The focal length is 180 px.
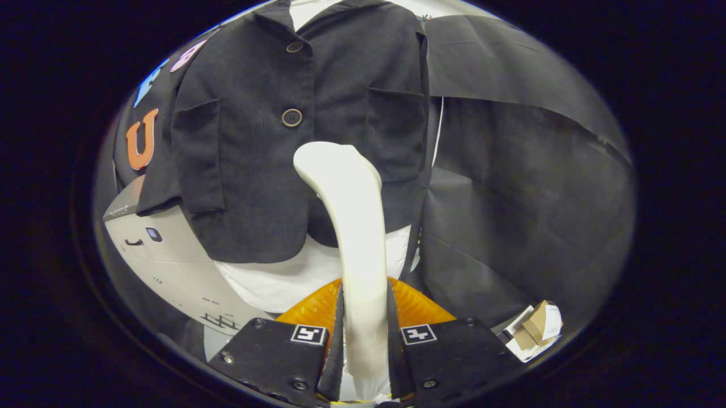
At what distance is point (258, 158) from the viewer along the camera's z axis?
167mm

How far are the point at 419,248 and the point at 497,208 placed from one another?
0.52 metres

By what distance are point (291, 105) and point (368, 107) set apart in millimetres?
92

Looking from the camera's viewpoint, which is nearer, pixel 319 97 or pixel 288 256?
pixel 319 97

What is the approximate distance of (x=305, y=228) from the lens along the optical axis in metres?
0.21

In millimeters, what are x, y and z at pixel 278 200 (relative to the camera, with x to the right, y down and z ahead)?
(-101, -8, 189)

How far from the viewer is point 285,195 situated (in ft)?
0.63

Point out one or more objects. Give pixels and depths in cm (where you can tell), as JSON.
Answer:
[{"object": "patch pocket", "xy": [196, 152]}, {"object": "white garment", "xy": [272, 277], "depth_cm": 22.3}, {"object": "small cardboard box", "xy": [533, 332]}, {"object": "cream steamer", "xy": [355, 226], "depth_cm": 12.4}, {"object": "pale grey panel", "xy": [164, 255]}, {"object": "jacket", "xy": [255, 170], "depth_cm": 16.9}]

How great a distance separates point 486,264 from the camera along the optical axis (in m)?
0.70

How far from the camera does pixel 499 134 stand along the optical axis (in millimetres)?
484

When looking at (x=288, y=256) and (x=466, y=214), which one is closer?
(x=288, y=256)

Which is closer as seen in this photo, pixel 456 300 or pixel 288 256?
pixel 288 256

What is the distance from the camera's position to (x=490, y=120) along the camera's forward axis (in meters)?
0.49

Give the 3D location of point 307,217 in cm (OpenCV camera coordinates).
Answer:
(-7.3, 1.5, 21.2)

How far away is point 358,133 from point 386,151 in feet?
0.15

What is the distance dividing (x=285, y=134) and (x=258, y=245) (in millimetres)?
152

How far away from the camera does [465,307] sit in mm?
799

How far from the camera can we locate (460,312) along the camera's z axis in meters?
0.82
